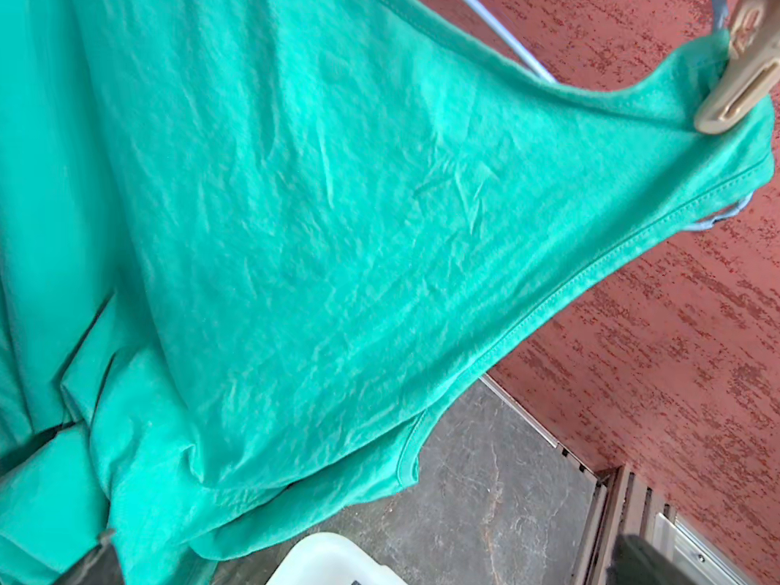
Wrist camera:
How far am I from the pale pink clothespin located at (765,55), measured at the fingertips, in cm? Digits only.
19.3

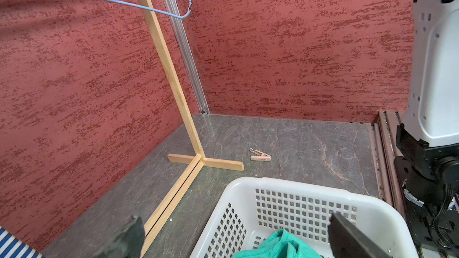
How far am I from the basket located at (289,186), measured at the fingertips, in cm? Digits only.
25.2

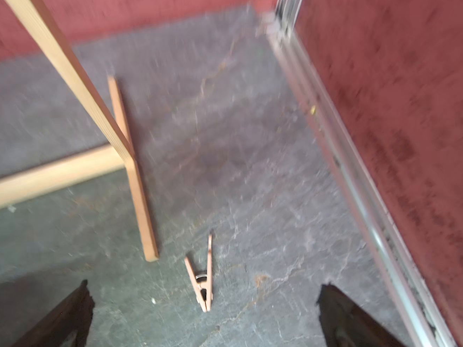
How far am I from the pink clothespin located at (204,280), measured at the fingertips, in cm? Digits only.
20.7

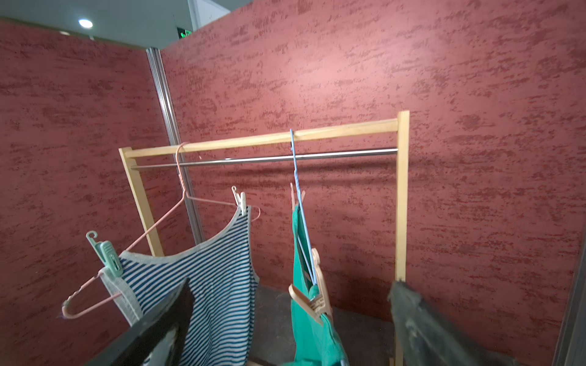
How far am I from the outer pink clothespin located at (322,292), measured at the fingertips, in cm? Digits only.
10.8

